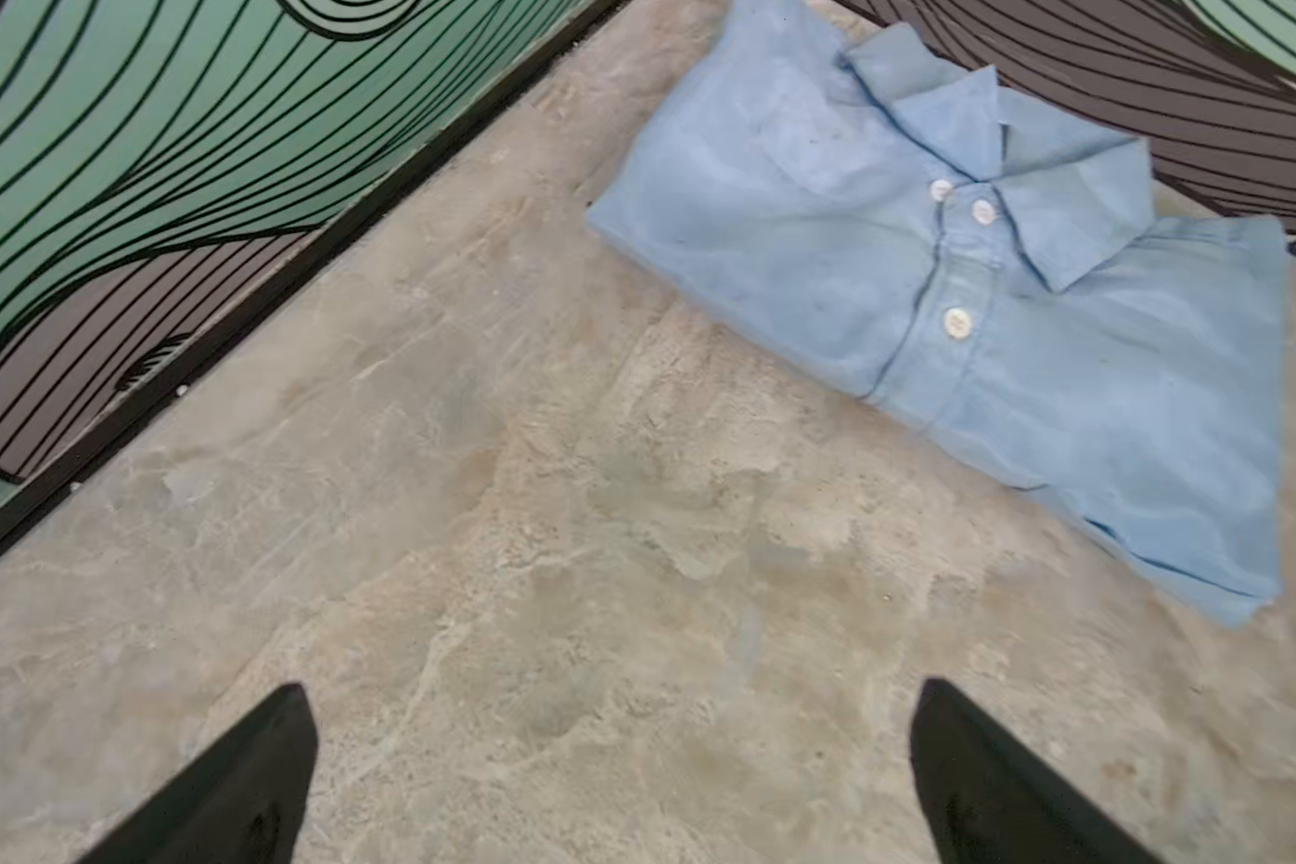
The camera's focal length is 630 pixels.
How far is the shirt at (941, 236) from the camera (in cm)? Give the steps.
Real size ≈ 28.4 cm
Endpoints: (682, 79), (1281, 443)
Size in pixels = √((1281 − 682)² + (443 − 79)²) = 701 px
Depth = focal length × real size / size in pixels = 630 × 28.4 / 701 = 25.5 cm
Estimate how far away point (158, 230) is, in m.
0.254
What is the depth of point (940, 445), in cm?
25.5
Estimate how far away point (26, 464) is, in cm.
25.4
